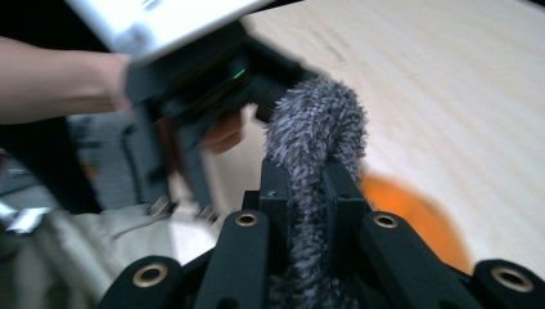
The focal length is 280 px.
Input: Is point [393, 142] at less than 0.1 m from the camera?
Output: No.
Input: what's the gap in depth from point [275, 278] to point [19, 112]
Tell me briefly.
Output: Close to 0.177 m.
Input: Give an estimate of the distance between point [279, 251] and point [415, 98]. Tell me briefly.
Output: Just about 0.319 m.
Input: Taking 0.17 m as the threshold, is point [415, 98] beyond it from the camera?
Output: Yes.
